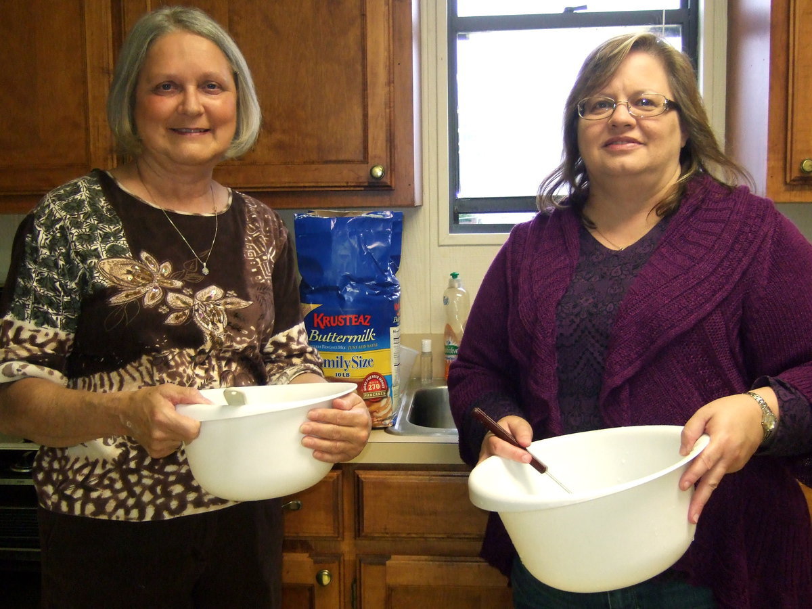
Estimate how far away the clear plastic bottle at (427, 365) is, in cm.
176.5
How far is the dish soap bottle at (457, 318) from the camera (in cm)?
175.2
